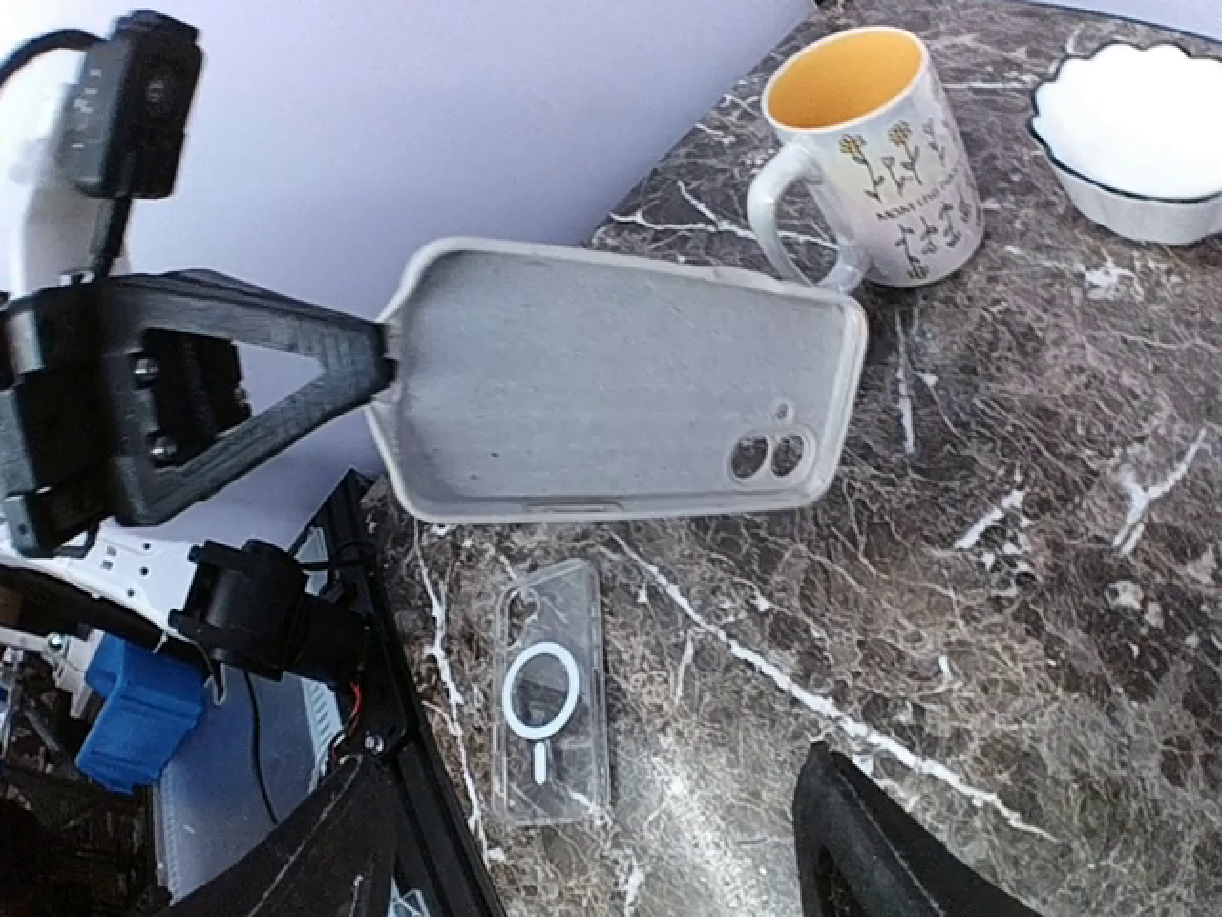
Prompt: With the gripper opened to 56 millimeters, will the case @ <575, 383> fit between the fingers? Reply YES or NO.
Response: NO

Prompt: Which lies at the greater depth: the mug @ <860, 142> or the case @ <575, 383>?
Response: The mug

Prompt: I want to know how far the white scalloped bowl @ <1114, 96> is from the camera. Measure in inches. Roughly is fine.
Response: 10 inches

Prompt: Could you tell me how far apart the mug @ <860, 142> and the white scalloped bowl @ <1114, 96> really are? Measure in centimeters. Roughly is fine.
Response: 20 centimeters

